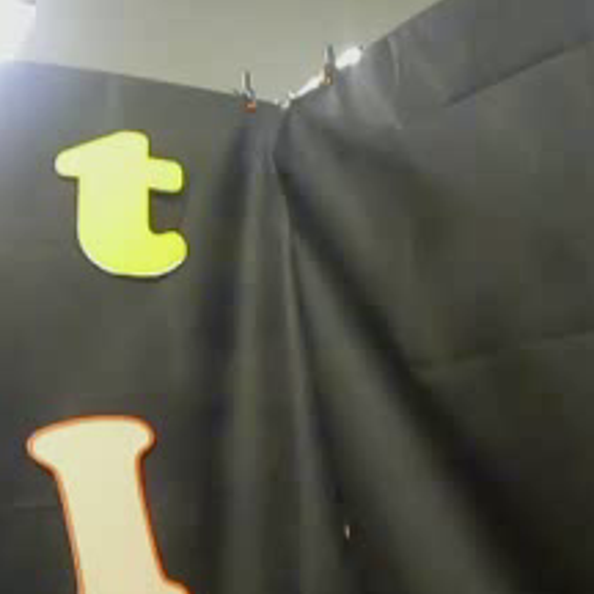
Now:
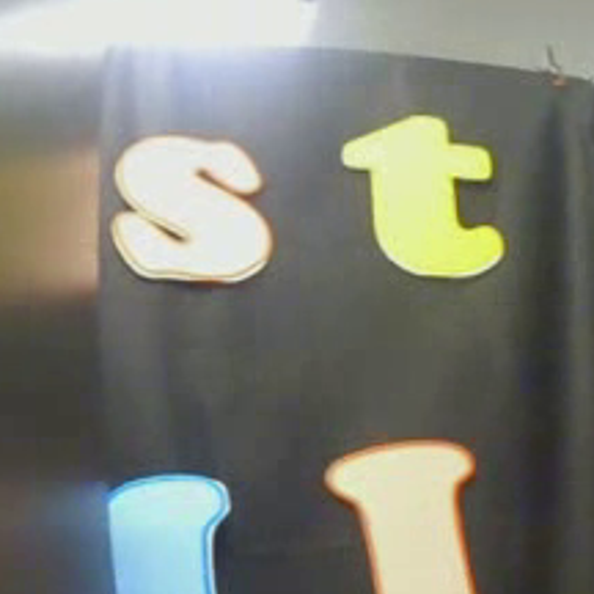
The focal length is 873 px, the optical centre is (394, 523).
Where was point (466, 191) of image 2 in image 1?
[159, 200]
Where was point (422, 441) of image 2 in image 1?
[110, 415]
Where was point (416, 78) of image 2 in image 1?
[127, 97]
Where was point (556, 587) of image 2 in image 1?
[226, 541]
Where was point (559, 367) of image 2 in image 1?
[229, 353]
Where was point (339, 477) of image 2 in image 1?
[39, 445]
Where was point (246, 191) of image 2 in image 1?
out of view
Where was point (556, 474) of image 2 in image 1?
[224, 445]
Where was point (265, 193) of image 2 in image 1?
out of view
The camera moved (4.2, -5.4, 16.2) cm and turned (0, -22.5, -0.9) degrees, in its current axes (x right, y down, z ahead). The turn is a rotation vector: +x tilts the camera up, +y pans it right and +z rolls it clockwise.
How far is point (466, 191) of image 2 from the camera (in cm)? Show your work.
Match in image 1: (159, 200)
Lens distortion: too large to triangulate
Depth by eye ~ 111.5 cm
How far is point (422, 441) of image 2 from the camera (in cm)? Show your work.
Match in image 1: (110, 415)
Lens distortion: too large to triangulate
Depth by eye ~ 100.3 cm
